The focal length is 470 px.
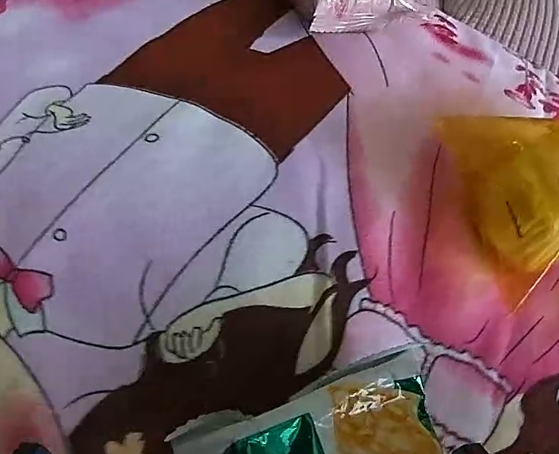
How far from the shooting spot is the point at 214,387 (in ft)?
0.384

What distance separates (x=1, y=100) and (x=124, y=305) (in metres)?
0.104

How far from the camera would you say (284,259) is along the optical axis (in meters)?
0.136

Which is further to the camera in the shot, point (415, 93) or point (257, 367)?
point (415, 93)

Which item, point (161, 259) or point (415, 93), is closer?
point (161, 259)

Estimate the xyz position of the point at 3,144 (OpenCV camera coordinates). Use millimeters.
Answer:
(-95, -33, 143)

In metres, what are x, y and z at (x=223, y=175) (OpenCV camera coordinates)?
(-0.017, -0.017, 0.147)

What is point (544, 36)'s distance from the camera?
0.981 feet

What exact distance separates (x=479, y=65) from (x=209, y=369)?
0.207 meters

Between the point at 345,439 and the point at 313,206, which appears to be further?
the point at 313,206

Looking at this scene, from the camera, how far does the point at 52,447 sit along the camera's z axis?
0.102 meters

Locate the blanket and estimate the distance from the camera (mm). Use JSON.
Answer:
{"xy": [173, 20], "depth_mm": 195}

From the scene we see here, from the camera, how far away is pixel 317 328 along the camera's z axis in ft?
0.421

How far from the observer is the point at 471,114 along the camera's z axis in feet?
0.642

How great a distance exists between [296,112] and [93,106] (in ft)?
0.241

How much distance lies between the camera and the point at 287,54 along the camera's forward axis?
0.189 m

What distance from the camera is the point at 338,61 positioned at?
0.193m

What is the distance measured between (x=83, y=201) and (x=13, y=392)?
0.199 ft
